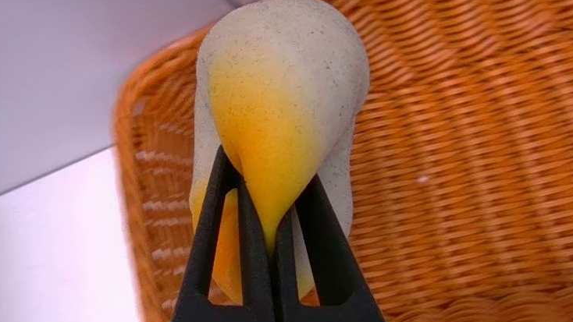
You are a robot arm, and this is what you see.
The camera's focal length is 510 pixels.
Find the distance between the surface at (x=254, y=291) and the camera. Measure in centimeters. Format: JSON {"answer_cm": 7.9}
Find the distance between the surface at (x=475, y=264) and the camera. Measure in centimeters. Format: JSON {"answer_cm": 26.1}
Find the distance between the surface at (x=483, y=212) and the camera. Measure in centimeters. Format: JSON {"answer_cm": 26.3}
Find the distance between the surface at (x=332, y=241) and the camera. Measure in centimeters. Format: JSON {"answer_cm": 9.1}
